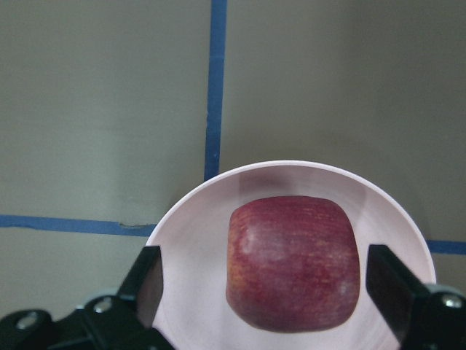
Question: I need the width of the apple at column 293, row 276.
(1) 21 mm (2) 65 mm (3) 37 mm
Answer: (2) 65 mm

